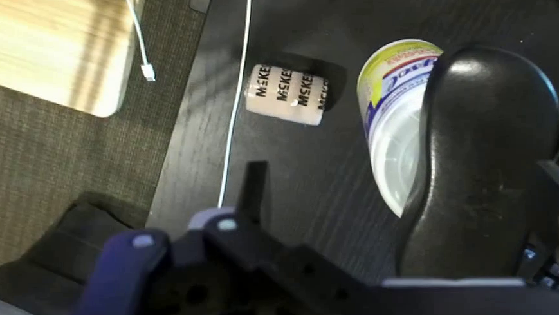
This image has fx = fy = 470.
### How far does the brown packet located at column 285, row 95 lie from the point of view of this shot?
The depth is 47 centimetres.

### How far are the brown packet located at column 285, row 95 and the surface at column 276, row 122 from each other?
Approximately 7 centimetres.

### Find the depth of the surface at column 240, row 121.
It's roughly 54 centimetres from the lens.

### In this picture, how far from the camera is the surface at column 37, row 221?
It's 154 centimetres away.

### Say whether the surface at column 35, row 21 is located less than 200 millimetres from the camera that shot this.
no

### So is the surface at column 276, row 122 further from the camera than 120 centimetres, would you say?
no

